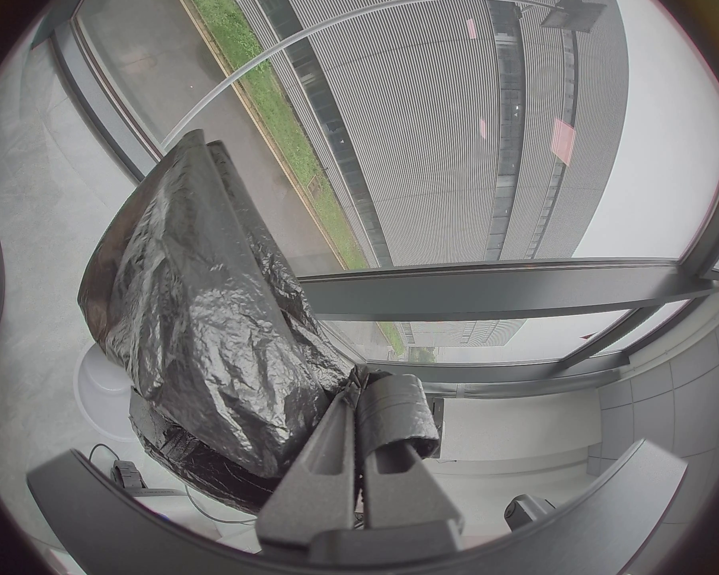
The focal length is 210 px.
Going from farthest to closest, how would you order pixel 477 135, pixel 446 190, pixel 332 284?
pixel 332 284 > pixel 446 190 > pixel 477 135

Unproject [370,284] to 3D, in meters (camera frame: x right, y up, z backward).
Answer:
(0.040, 0.010, -0.730)

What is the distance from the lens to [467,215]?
0.512 m

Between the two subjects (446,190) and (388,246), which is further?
(388,246)

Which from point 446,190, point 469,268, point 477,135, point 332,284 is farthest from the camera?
point 332,284

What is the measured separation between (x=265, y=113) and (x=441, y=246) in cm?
59.0

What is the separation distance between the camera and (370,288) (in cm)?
72.2

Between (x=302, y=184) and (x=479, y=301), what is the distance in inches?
24.27

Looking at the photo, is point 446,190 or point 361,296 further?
point 361,296

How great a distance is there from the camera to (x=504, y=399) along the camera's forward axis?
1752mm

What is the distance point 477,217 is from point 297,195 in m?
0.511

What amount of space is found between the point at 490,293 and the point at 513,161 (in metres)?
0.386

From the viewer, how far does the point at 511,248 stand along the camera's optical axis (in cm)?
63.4

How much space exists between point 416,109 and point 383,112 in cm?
6.8

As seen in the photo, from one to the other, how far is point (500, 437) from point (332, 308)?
2279 millimetres

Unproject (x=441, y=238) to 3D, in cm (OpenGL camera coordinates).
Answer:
(24.3, 14.5, -58.4)

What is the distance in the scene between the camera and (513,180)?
1.479 ft

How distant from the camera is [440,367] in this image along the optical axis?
1.868 meters

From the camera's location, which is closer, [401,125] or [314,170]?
[401,125]

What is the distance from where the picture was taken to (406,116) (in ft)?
1.130

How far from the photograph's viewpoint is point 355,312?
0.693 meters

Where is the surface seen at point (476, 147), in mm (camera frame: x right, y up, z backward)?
(264, 313, -372)

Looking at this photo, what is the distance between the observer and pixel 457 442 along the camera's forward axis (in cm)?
164.4
